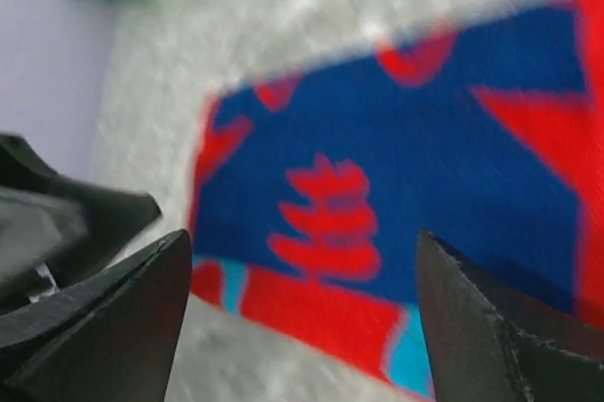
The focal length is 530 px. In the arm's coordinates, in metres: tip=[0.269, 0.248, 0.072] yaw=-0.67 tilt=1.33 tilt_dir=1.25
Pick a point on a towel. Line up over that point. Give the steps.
Towel: pixel (500, 136)
Where the gripper would land: (452, 263)
Error right in the picture ≈ 0.035 m
Error up in the picture ≈ 0.033 m
Picture right, in the arm's axes = (cos(yaw), sin(yaw)) = (cos(-0.67), sin(-0.67)) = (0.784, -0.621)
Picture up, in the arm's axes = (-sin(yaw), cos(yaw)) = (0.621, 0.784)
Move = error right × picture right + error up × picture up = 0.035 × (0.784, -0.621) + 0.033 × (0.621, 0.784) = (0.048, 0.004) m
New position = tip + move = (0.269, 0.248) + (0.048, 0.004) = (0.317, 0.252) m
Length of the move = √(0.048² + 0.004²) = 0.048 m
Lined up before the move (within 0.02 m)? 0.048 ≥ 0.02, so no
